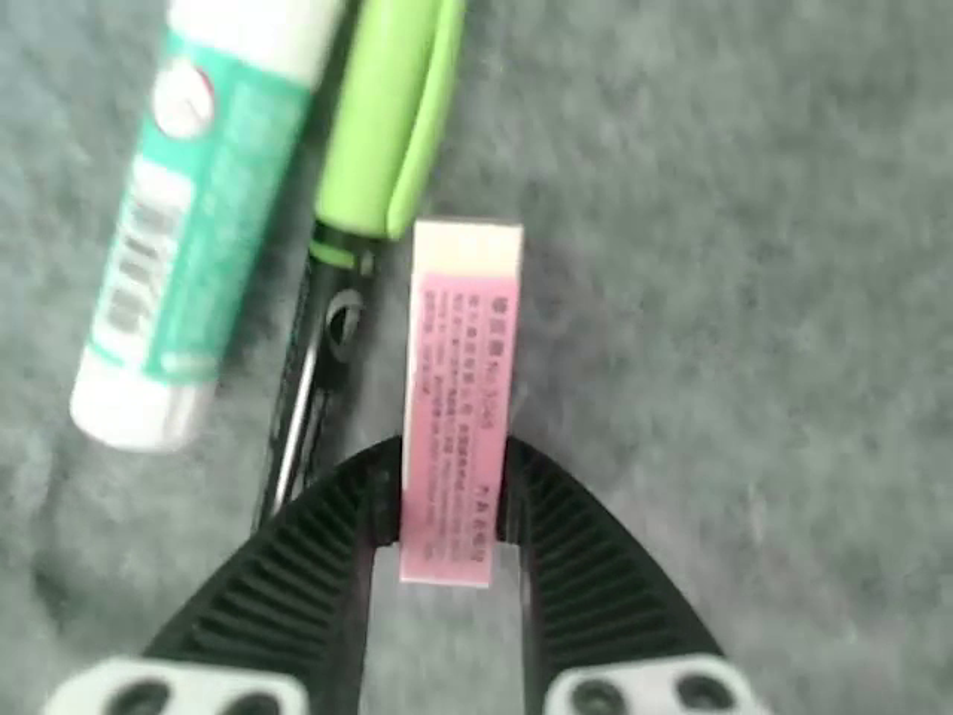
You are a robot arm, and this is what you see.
- How wide must the gripper open to fit around the eraser? No need to be exact.
- 17 millimeters
- If I'm looking through this camera, how far away is the eraser?
[A] 49 millimeters [B] 104 millimeters [C] 23 millimeters
- B
- What's the camera depth reading for the green pen?
[A] 142 millimeters [B] 96 millimeters
- B
